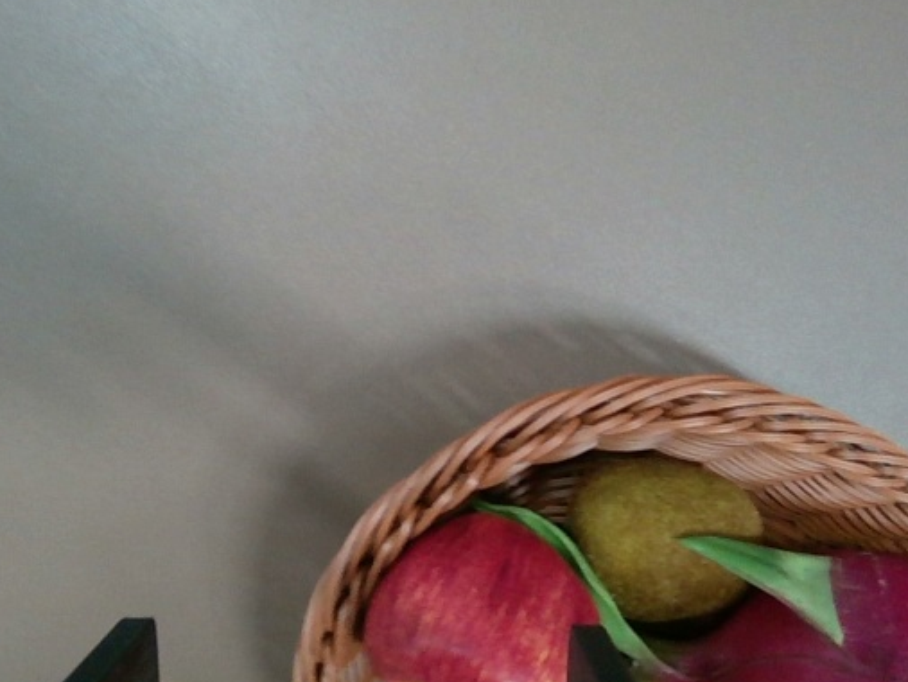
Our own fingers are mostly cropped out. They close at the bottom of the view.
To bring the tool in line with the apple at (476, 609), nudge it right.
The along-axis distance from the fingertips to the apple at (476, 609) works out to 3.5 centimeters.
